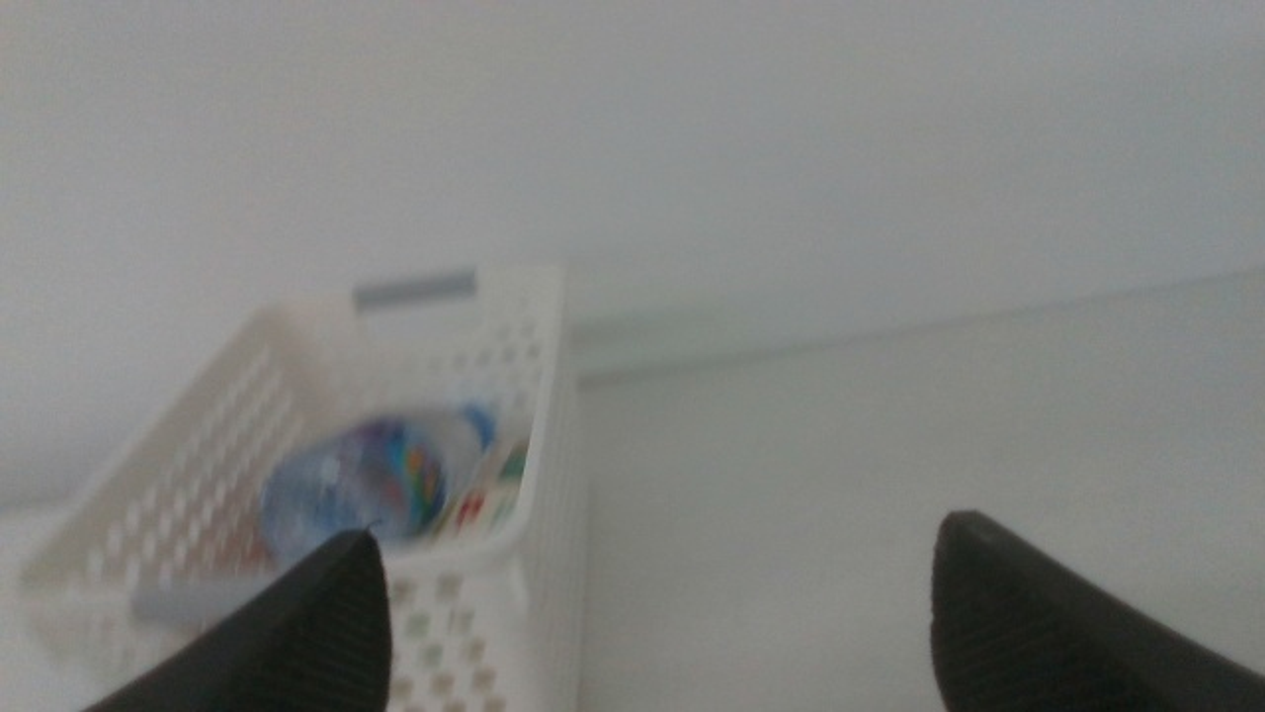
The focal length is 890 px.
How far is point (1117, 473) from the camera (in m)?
0.496
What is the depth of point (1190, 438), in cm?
51.1
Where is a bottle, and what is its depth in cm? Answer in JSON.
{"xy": [376, 481], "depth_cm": 43.4}
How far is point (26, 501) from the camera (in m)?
0.681
